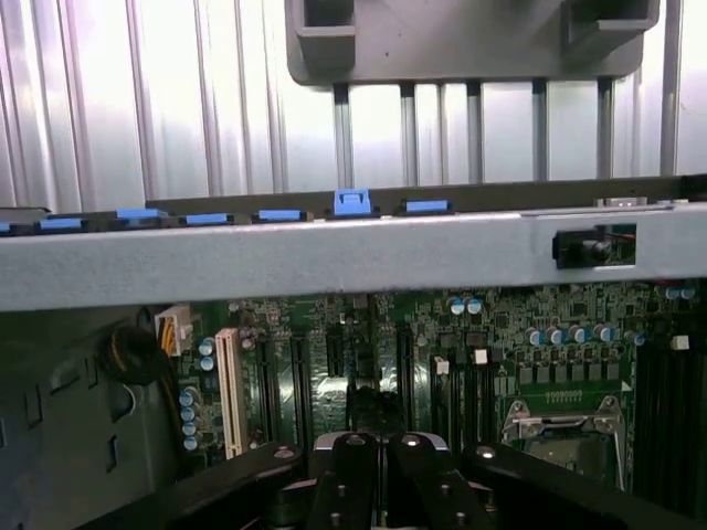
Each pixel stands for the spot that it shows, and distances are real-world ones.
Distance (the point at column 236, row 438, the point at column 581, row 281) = 213 mm.
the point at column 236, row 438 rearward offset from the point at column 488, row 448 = 147 mm.
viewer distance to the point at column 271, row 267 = 100 mm.
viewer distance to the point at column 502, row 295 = 253 mm.
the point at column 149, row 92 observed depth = 253 mm.
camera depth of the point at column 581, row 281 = 102 mm.
